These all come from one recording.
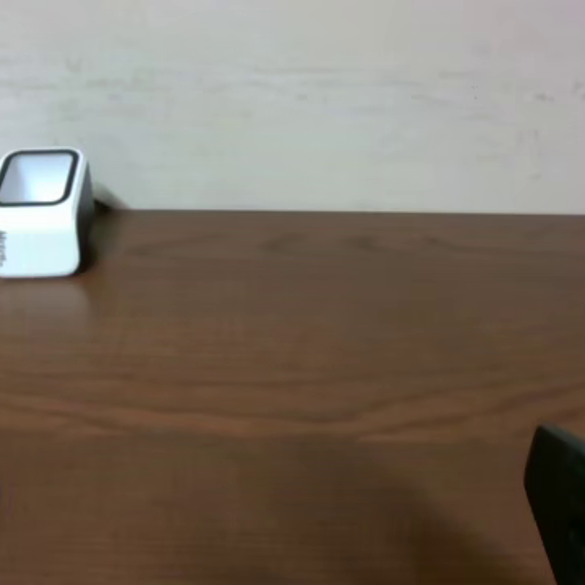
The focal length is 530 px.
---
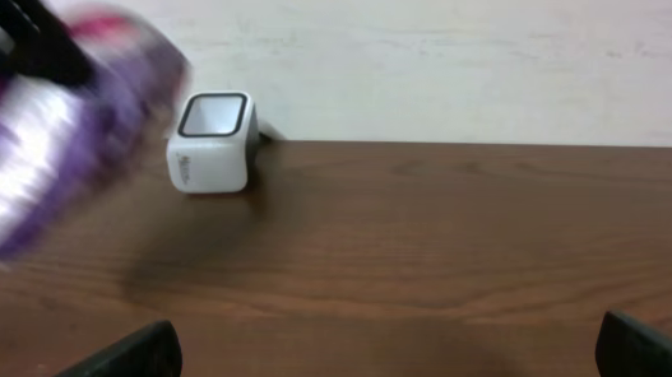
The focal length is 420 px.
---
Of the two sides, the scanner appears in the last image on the left.
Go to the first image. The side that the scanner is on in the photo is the left.
